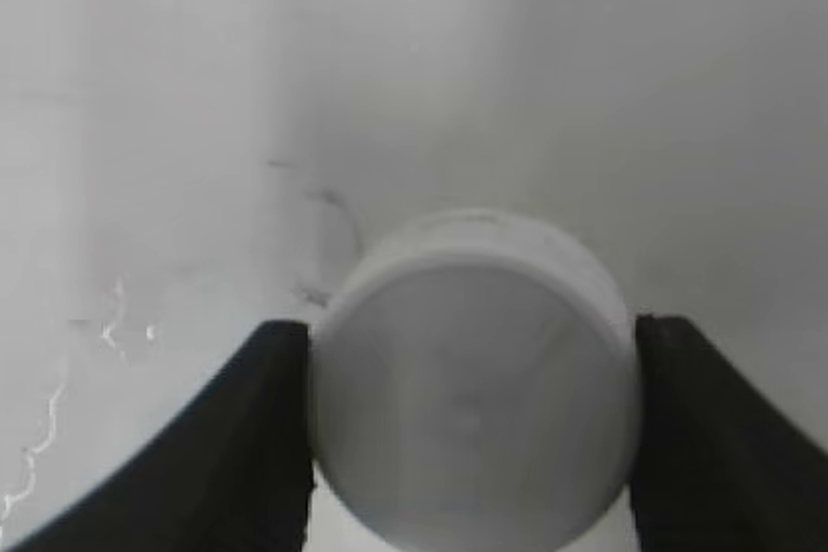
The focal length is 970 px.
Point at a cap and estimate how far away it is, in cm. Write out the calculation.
Position in the image: (475, 386)
Edges: (308, 390), (638, 390)
Apparent size = 638 − 308 = 330 px
Real size ≈ 3.7 cm
Depth = focal length × real size ÷ apparent size = 970 × 3.7 ÷ 330 = 10.9 cm
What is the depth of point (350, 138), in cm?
13.2
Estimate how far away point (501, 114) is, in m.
0.130
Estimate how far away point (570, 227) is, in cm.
13.2
